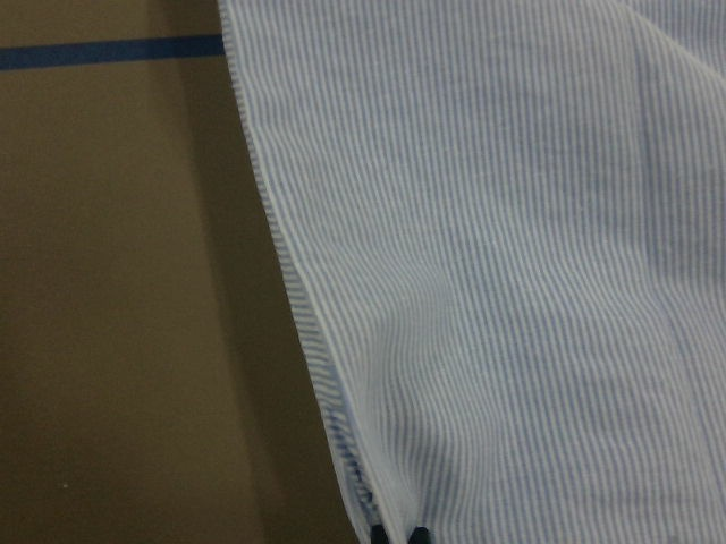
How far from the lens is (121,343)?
170mm

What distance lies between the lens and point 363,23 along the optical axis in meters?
0.192

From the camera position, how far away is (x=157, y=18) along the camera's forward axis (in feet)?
0.689

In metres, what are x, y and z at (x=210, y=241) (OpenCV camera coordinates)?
(-0.053, -0.012, 0.184)

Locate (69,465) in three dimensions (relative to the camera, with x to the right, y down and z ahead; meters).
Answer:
(-0.088, 0.057, 0.158)

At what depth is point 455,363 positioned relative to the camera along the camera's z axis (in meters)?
0.176

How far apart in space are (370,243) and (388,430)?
63 mm

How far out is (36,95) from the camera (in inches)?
7.63

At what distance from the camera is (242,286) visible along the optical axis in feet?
0.593

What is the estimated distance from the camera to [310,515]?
161 millimetres

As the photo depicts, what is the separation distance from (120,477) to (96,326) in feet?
0.157

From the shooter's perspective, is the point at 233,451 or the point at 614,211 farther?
the point at 614,211

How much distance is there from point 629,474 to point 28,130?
23.8cm

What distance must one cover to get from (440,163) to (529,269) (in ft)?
0.162

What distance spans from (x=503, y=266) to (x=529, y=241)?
0.55 inches

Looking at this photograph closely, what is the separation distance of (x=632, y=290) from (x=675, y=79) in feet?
0.247

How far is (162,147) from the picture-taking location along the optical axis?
0.633 ft

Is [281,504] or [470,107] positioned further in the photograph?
[470,107]

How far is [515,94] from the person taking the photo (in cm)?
19.2

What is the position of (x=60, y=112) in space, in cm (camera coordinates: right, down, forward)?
(-11.1, -6.0, 19.3)
